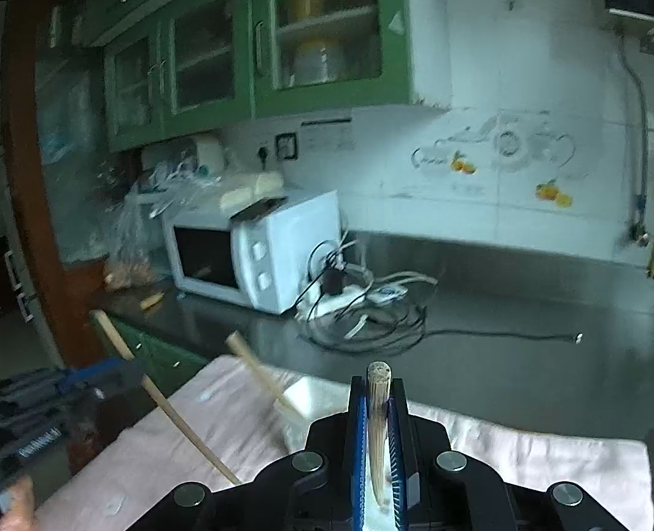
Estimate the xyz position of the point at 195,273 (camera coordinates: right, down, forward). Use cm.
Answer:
(-38.0, 1.8, 104.6)

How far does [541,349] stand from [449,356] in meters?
0.201

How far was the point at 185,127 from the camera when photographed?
0.930 metres

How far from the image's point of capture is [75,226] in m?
1.175

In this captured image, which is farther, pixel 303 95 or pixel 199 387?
pixel 303 95

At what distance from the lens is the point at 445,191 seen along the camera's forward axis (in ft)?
3.141

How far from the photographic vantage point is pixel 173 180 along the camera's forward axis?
38.32 inches

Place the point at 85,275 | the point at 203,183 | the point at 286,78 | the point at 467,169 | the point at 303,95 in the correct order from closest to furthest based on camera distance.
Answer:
1. the point at 303,95
2. the point at 286,78
3. the point at 467,169
4. the point at 203,183
5. the point at 85,275

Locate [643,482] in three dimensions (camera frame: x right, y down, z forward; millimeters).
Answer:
(415, 286, 306)

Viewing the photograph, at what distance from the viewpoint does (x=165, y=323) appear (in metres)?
0.941

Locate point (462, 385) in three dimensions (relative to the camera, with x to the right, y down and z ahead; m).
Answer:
(0.236, 0.211, 0.613)

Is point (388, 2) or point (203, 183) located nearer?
point (388, 2)

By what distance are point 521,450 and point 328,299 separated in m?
0.576

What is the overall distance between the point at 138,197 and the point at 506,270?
1187mm

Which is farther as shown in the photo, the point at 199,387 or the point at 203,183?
the point at 203,183

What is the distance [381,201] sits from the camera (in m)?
1.061

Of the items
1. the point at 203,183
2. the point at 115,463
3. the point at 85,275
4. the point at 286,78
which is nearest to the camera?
the point at 115,463

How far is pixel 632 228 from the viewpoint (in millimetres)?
713

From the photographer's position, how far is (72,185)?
3.744 ft

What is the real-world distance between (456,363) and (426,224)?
0.456m

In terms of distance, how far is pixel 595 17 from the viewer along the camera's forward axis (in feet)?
1.895

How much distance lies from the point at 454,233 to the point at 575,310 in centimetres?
38.5

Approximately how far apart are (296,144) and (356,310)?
1.852 ft
